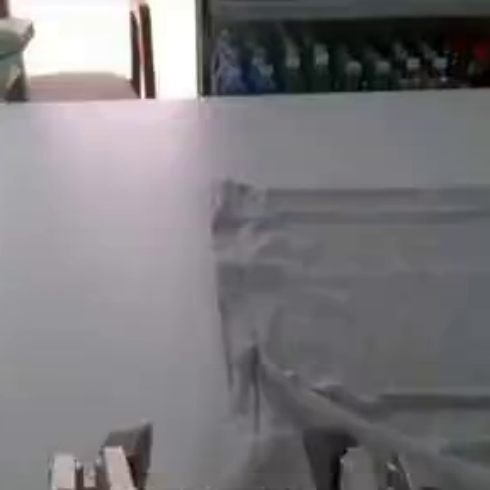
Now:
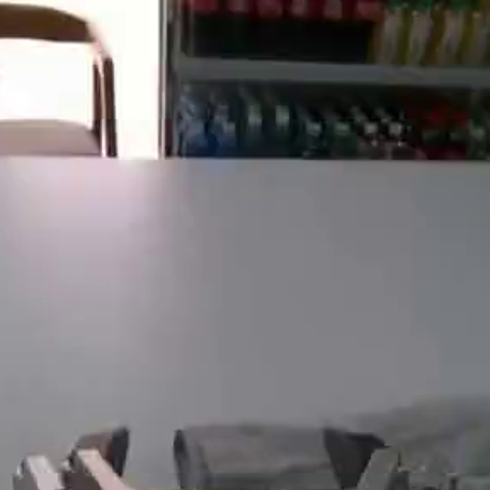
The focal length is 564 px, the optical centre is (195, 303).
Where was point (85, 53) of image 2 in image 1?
[122, 2]
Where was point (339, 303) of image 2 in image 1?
[362, 225]
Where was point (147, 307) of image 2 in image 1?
[183, 232]
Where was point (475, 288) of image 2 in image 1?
out of view
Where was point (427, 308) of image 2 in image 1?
[448, 228]
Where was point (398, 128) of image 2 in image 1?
[443, 62]
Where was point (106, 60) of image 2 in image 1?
[143, 7]
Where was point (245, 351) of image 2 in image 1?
[273, 267]
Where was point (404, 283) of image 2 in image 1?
[427, 206]
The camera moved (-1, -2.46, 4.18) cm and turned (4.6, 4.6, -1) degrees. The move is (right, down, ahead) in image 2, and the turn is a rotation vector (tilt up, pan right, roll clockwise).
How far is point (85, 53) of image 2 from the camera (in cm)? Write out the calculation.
Match in image 1: (122, 2)
Lens distortion: small
Corrected for the turn = (122, 2) rotated by (-4.6, -4.6, 1) degrees = (84, 53)
Shift in x = 84 - 85 = -1 px, too small to triangulate
Depth ≈ 178.5 cm
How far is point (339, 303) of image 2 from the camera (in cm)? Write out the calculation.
Match in image 1: (362, 225)
Lens distortion: small
Corrected for the turn = (362, 225) rotated by (-4.6, -4.6, 1) degrees = (314, 274)
Shift in y = 274 - 303 = -29 px
Pixels from centre = 274 - 303 = -29 px
Depth = (focal length × move down - pixels from centre × move ahead) / shift = (564 × (-2.46) - (-29) × 4.18) / (-29) = (-1387.44 - (-121.22)) / (-29) = -1266.22 / (-29) = 43.7 cm
